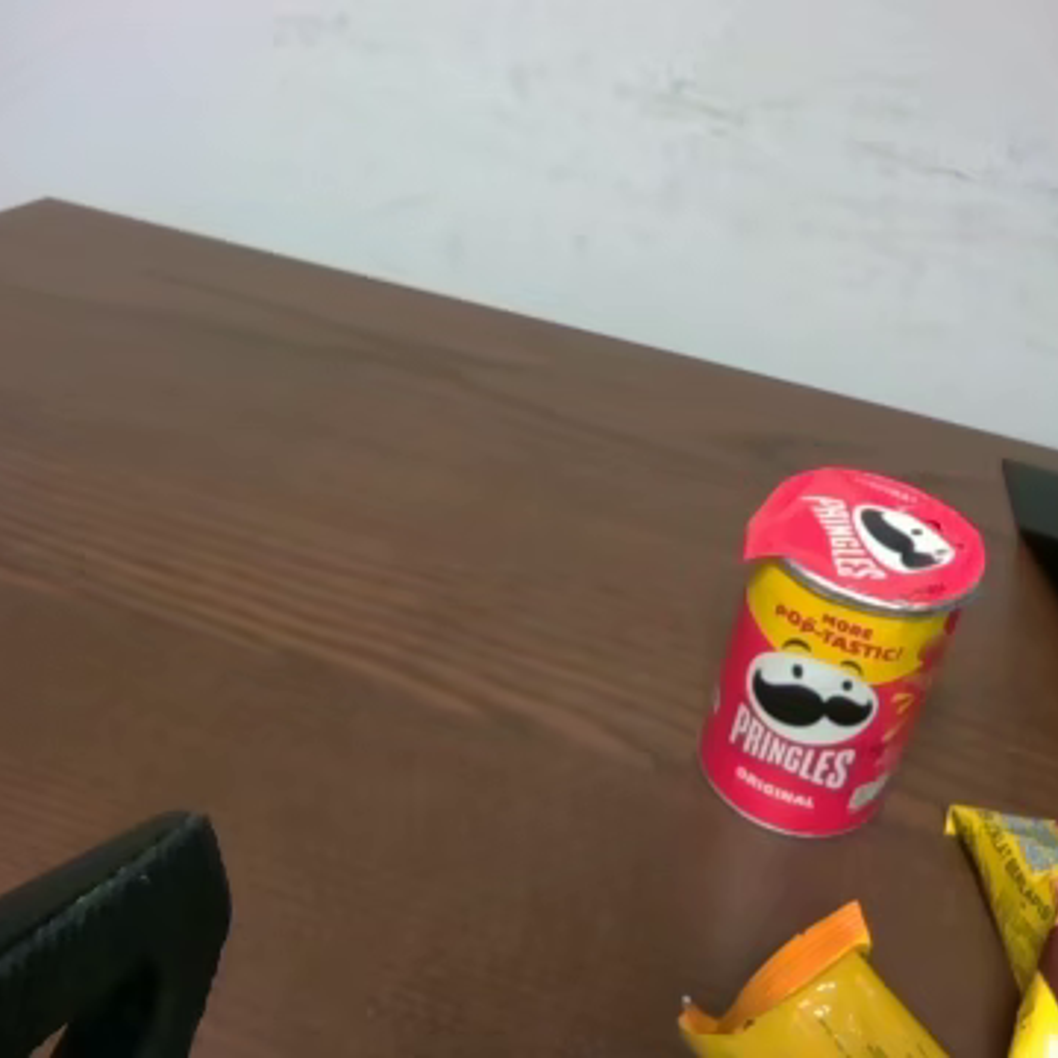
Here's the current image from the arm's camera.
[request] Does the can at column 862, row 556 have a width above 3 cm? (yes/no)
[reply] Yes
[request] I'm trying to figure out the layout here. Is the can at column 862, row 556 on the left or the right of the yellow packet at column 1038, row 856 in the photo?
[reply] Left
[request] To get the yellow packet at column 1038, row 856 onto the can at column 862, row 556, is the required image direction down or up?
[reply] Up
